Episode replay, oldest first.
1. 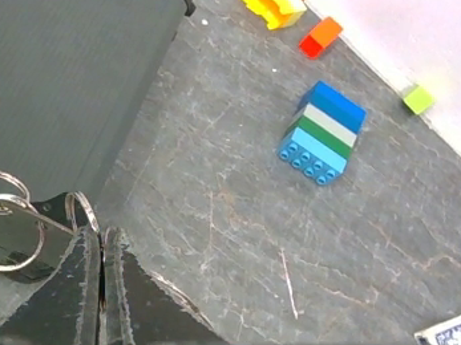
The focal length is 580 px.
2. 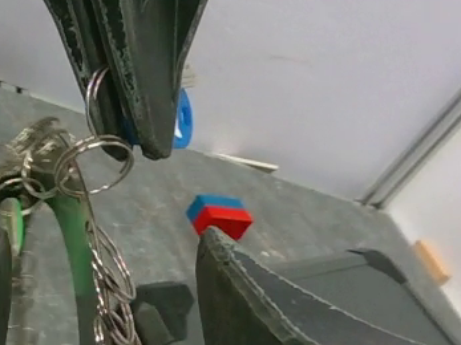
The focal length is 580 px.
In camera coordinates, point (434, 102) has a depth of 98.5 cm.
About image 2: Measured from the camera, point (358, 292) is 53.1 cm away.
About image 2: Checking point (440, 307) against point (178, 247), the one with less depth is point (178, 247).
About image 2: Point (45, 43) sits 74.4 cm from the camera.
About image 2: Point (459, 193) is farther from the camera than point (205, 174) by 18.0 cm.
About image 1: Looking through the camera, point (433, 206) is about 70.9 cm away.
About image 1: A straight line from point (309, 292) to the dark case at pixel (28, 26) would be 36.2 cm long.
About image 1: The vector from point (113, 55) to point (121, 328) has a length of 41.7 cm.
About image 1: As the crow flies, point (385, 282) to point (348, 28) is 33.1 cm.
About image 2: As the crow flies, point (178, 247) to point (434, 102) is 55.1 cm.
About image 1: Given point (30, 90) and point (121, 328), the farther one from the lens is point (30, 90).
